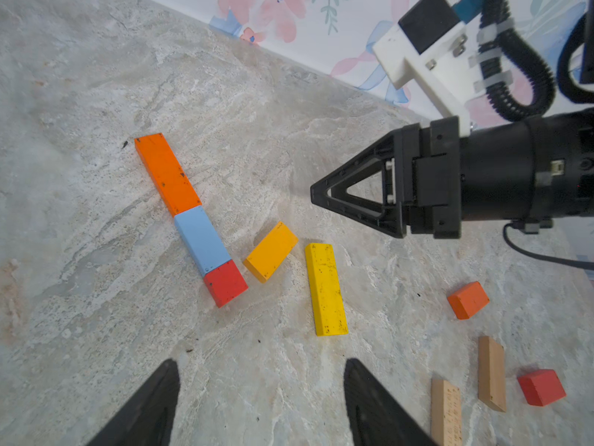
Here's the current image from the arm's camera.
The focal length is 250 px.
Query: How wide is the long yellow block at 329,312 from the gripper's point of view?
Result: 3 centimeters
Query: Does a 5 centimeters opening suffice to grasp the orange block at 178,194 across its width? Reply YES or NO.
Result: YES
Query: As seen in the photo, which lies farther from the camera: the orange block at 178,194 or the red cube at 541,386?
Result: the red cube
